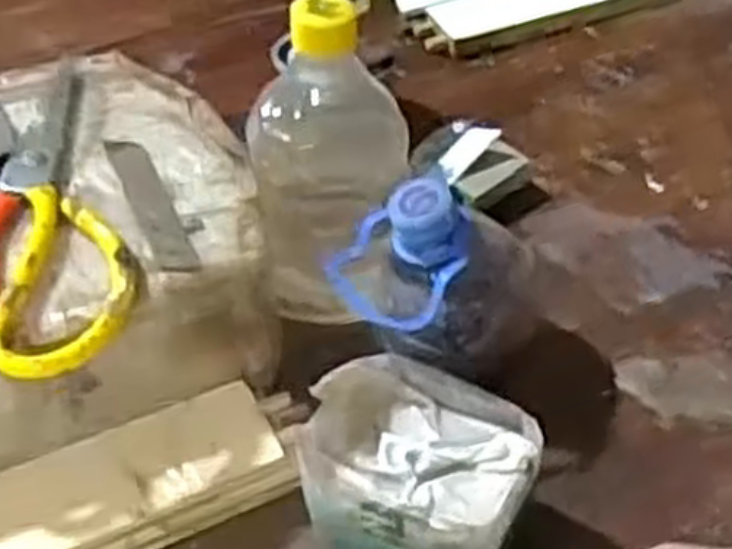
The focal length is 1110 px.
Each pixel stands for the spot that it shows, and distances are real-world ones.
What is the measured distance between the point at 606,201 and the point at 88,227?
1.072 ft

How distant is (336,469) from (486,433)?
0.072 metres

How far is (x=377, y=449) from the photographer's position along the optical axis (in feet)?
1.681

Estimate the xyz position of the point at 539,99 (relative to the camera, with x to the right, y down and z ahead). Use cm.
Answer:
(12.2, -12.0, 76.8)

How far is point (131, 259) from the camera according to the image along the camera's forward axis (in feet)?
1.706

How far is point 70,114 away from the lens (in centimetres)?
59.6

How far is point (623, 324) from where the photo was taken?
0.628m

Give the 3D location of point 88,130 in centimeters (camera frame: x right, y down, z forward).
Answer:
(-13.7, -7.2, 59.1)

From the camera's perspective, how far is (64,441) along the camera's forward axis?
0.541m

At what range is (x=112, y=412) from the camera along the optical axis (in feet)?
1.778

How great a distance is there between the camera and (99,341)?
1.623 ft

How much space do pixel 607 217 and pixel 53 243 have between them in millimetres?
324

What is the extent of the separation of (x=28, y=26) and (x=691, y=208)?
0.484 meters

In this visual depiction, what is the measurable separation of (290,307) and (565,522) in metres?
0.190

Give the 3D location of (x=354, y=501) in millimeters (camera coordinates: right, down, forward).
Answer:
(-4, 97, 476)

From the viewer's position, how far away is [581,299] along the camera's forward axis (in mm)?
645

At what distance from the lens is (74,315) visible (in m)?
0.513
